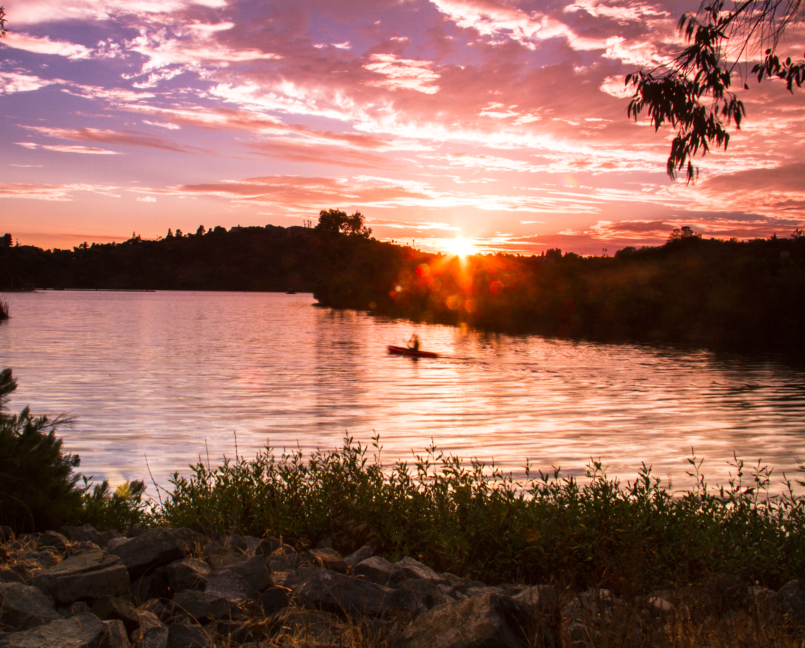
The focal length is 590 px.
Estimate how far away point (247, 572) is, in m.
4.848
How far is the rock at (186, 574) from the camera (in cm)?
477.3
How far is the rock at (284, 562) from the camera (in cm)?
531.2
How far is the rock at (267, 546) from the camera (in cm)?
591.4
